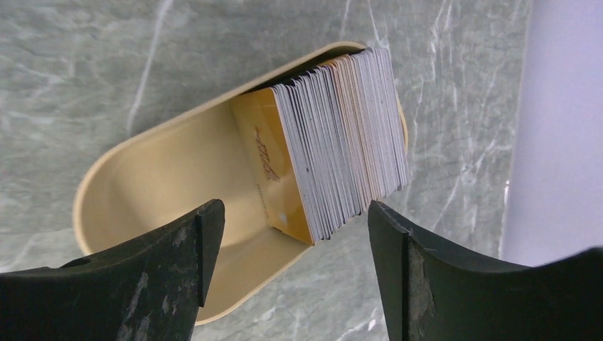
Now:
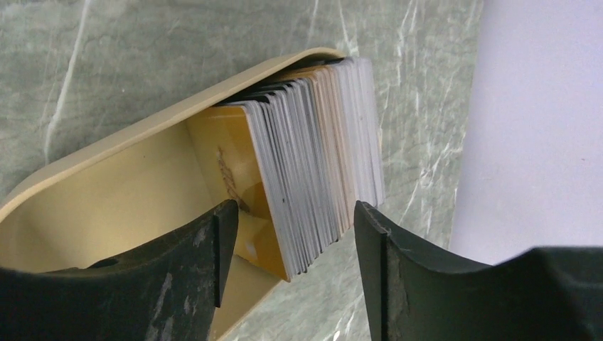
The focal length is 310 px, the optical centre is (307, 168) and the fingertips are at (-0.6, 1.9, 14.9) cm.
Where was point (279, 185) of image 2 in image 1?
[304, 156]
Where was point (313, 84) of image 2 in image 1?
[333, 70]
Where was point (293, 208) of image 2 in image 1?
[317, 177]
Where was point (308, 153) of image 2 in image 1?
[329, 130]
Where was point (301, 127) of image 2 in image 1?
[323, 107]
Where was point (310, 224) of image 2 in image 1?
[332, 194]
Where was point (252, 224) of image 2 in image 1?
[282, 192]
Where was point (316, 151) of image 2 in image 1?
[337, 129]
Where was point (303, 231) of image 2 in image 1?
[327, 200]
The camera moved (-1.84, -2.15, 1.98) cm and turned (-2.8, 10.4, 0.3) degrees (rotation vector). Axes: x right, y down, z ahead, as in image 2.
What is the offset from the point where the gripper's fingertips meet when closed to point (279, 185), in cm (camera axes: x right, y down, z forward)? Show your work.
Match in image 1: (304, 156)
Lens distortion: small
Corrected for the turn = (304, 156) rotated by (2.8, -10.4, -0.3) degrees = (247, 141)
Disparity in y = 141 - 185 = -44 px
Pixels from centre = 141 - 168 = -27 px
Depth = (focal length * move down - pixels from centre * move ahead) / disparity = (310 * (-2.15) - (-27) * 1.98) / (-44) = (-666.5 - (-53.46)) / (-44) = -613.04 / (-44) = 13.9 cm
Right of the camera = (x - centre x) * depth / focal length = (279 - 307) * 13.9 / 310 = -1.3 cm
Down from the camera = (y - centre y) * depth / focal length = (185 - 168) * 13.9 / 310 = 0.8 cm
From the fingertips = (right, down, depth) - fingertips = (-1.3, 0.8, 13.9) - (-0.6, 1.9, 14.9) = (-0.7, -1.1, -1.0) cm
Would the fingertips close on that exact spot? maybe
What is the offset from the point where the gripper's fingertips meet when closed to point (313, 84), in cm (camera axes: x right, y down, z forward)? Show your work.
Match in image 1: (333, 70)
Lens distortion: small
Corrected for the turn = (333, 70) rotated by (2.8, -10.4, -0.3) degrees = (276, 53)
Disparity in x = 276 - 313 = -37 px
Pixels from centre = 276 - 307 = -31 px
Depth = (focal length * move right - pixels from centre * move ahead) / disparity = (310 * (-1.84) - (-31) * 1.98) / (-37) = (-570.4 - (-61.38)) / (-37) = -509.02 / (-37) = 13.8 cm
Right of the camera = (x - centre x) * depth / focal length = (313 - 307) * 13.8 / 310 = 0.3 cm
Down from the camera = (y - centre y) * depth / focal length = (84 - 168) * 13.8 / 310 = -3.7 cm
From the fingertips = (right, down, depth) - fingertips = (0.3, -3.7, 13.8) - (-0.6, 1.9, 14.9) = (0.9, -5.6, -1.1) cm
Would the fingertips close on that exact spot? no
